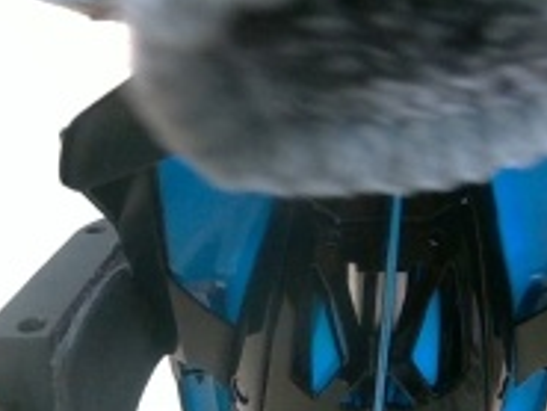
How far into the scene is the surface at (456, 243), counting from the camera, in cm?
7 cm
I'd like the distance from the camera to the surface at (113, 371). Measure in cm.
8 cm
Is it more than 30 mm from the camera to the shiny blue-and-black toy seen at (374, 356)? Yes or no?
Yes
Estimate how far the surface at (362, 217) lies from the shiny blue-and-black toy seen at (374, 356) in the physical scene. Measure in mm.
18 mm
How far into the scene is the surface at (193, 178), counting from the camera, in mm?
75 mm
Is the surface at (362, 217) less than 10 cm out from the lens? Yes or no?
Yes
